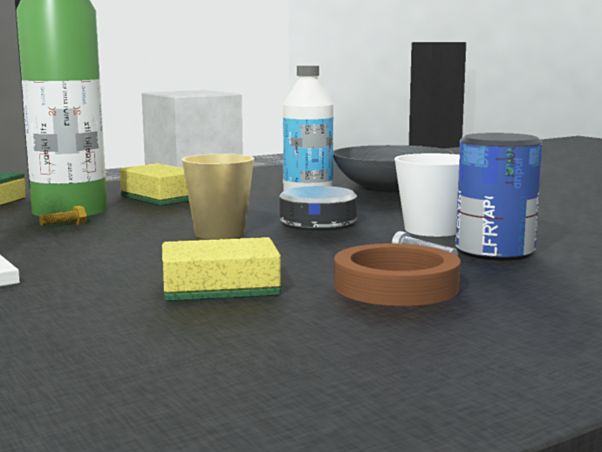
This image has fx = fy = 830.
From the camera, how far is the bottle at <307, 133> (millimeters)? 1080 millimeters
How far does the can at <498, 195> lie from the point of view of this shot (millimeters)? 751 millimeters
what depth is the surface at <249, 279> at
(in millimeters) 656 millimeters
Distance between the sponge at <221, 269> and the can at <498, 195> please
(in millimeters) 267 millimeters
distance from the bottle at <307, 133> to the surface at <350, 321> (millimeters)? 515 millimeters
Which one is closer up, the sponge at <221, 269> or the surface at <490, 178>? the sponge at <221, 269>
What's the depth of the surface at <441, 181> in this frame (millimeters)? 839 millimeters
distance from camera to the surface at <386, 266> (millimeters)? 722 millimeters
